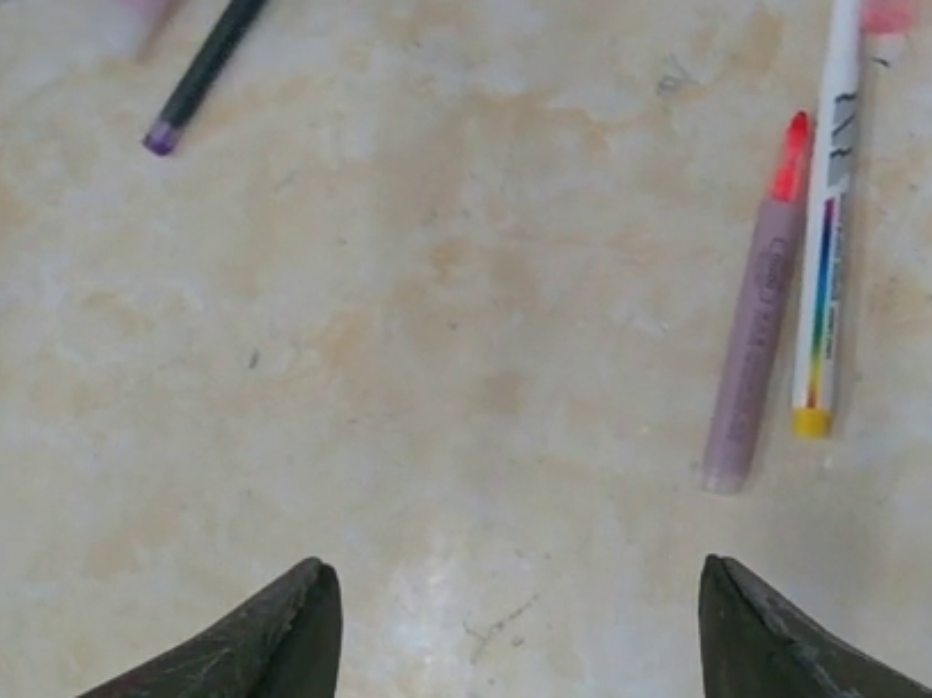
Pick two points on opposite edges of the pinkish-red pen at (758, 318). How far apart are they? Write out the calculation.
True size ≈ 10.5 cm
Endpoints: (720, 494), (803, 114)
Size in pixels = √((803 - 720)² + (494 - 114)²) = 389 px
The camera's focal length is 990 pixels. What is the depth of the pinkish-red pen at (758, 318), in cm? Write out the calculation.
Depth = focal length · true size / size in pixels = 990 · 10.5 / 389 = 26.7 cm
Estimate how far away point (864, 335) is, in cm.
26.5
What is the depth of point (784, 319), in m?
0.28
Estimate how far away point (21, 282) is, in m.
0.40
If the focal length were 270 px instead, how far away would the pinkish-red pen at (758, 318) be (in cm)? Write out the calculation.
Depth = focal length · true size / size in pixels = 270 · 10.5 / 389 = 7.3 cm
